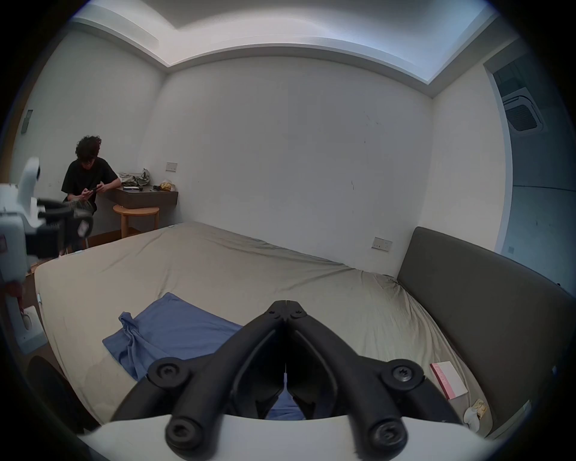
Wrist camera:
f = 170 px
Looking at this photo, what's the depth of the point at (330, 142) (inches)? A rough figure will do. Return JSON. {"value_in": 48}
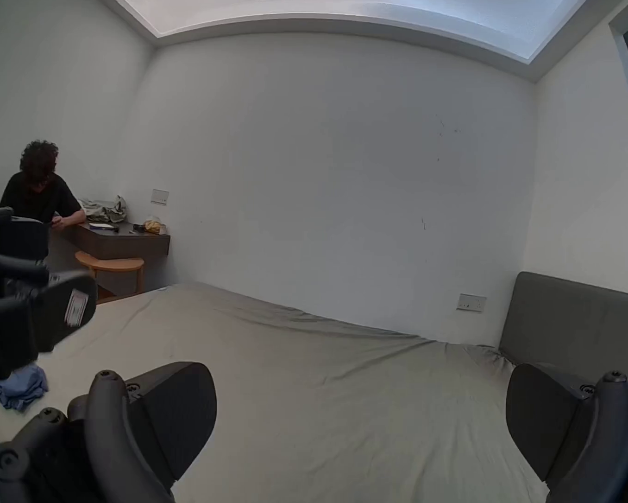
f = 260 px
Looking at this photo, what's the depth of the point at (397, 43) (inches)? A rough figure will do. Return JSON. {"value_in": 52}
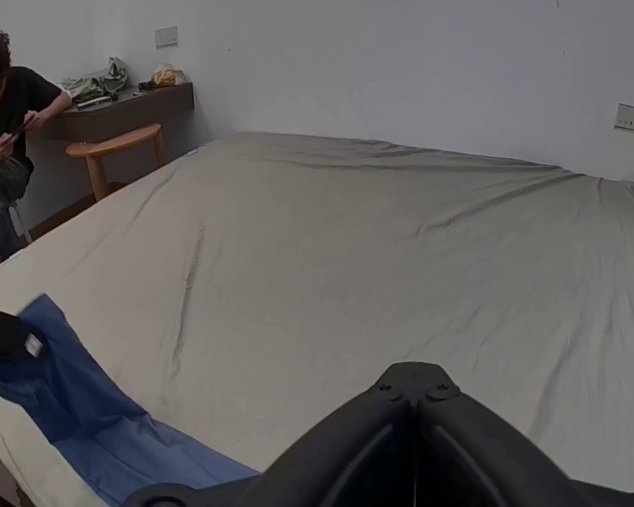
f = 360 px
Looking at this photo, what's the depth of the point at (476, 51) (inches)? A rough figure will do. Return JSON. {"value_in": 42}
